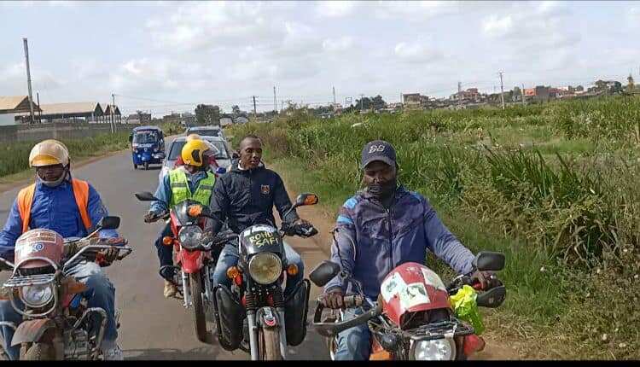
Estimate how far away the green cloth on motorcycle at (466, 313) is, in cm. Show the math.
Edge pixels: (467, 284), (476, 334)
True size ≈ 23.5 cm
Size in pixels = √((476 - 467)² + (334 - 284)²) = 51 px
Focal length ≈ 690 px
Depth = focal length · true size / size in pixels = 690 · 23.5 / 51 = 317.9 cm
